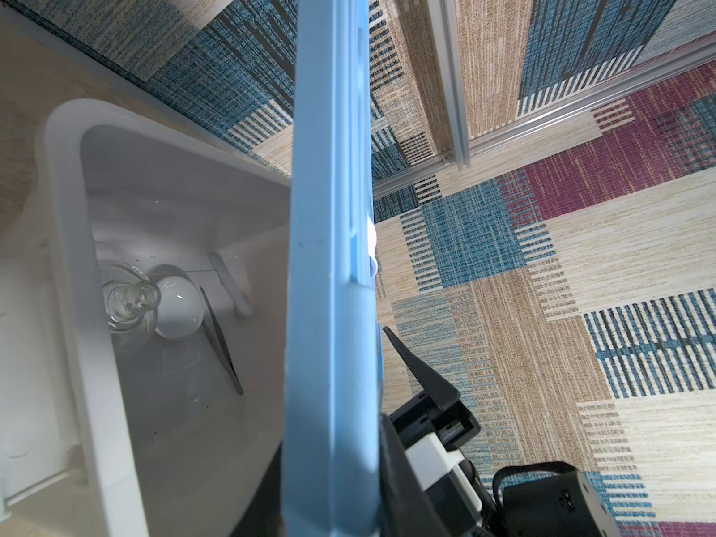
The small white bowl at <179, 307> has a depth from the camera of 33.4 cm.
For the surface at <83, 30> versus the surface at <57, 120>, closer to the camera is the surface at <57, 120>.
Ranking the surface at <535, 193> and the white pestle at <230, 287> by depth, the farther comes out as the surface at <535, 193>.
The surface at <676, 214> sits 63.1 cm from the camera.
